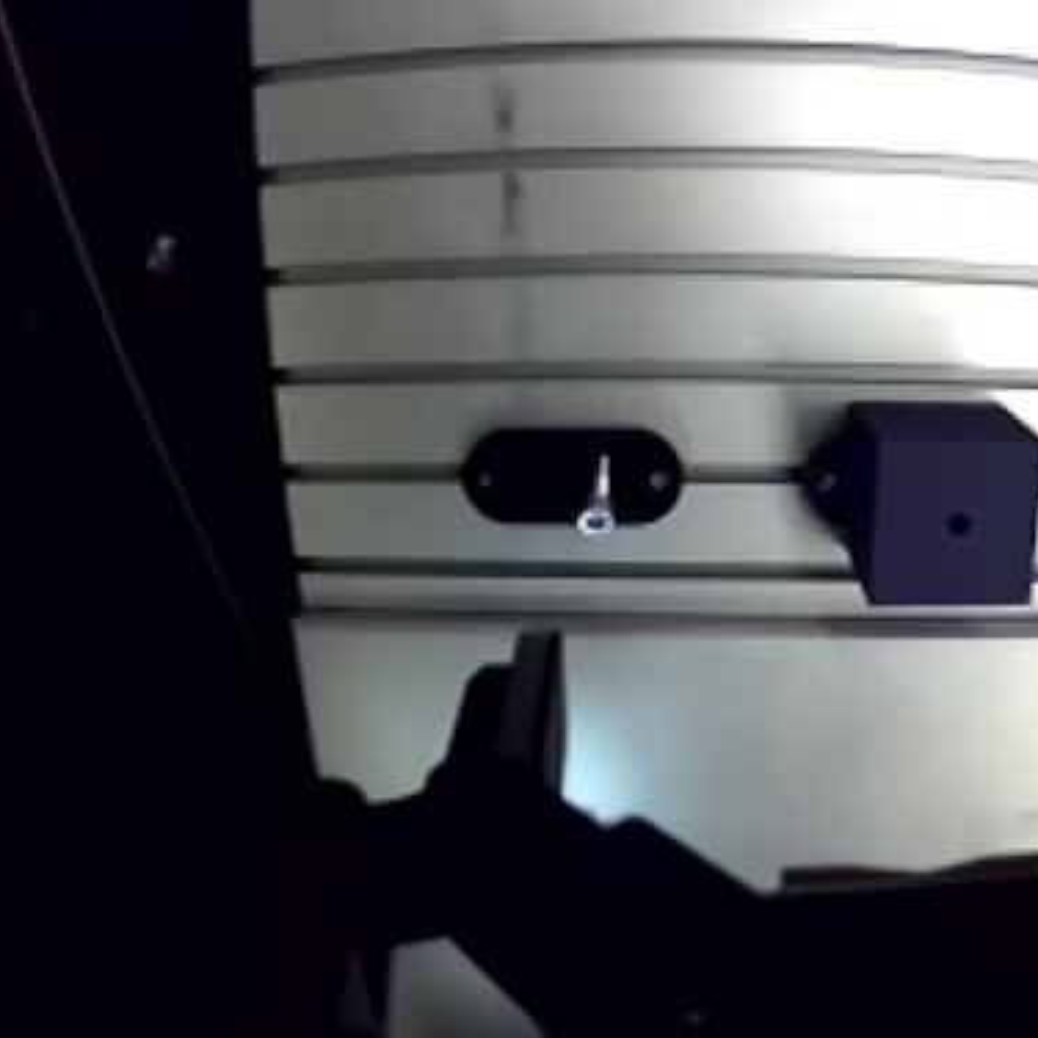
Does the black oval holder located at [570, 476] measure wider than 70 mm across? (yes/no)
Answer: No.
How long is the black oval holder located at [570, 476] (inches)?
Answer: Approximately 4 in.
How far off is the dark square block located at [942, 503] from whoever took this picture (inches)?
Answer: Approximately 17 in.
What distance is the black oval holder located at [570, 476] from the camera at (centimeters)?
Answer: Approximately 49 cm.
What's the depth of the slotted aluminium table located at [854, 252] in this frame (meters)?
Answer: Approximately 0.47 m.
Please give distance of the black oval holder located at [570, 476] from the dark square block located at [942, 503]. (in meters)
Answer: Approximately 0.17 m.
